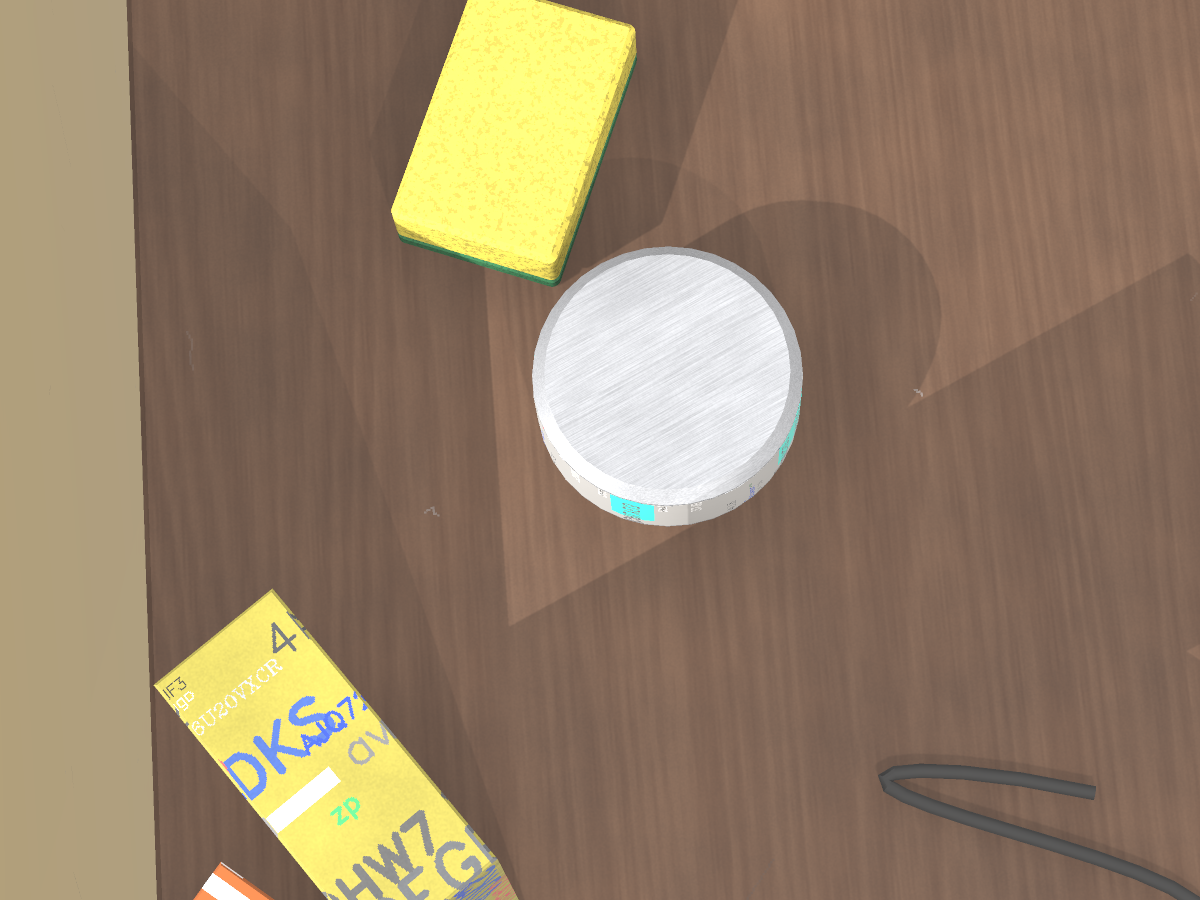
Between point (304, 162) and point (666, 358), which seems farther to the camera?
point (304, 162)

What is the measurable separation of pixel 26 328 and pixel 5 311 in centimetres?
4.1

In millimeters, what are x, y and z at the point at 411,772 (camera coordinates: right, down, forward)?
(-48, 81, 735)

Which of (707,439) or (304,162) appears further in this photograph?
(304,162)

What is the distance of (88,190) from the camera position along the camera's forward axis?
147.0 cm

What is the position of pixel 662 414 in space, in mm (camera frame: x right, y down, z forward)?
(19, -11, 907)

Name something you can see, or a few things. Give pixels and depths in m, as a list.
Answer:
- sponge [515,136]: 0.943 m

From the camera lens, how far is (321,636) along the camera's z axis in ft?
3.04

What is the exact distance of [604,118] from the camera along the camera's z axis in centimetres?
94.5

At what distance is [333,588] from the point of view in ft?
3.06

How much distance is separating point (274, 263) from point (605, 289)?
118 millimetres

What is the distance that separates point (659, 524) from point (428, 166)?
0.452 feet

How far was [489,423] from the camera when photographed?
94.5 cm

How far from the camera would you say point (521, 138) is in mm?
942

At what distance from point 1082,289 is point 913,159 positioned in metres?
0.07

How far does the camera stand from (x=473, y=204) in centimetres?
93.7

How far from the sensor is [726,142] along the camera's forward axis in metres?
0.97
